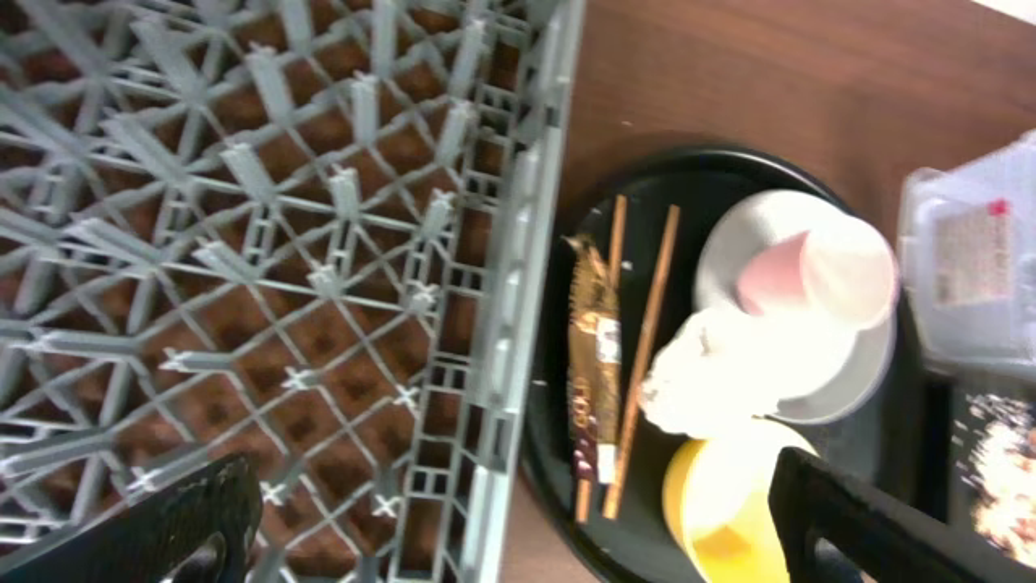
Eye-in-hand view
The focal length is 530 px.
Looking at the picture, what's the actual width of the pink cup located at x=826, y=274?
2.4 inches

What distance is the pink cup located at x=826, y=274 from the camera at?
13.7 inches

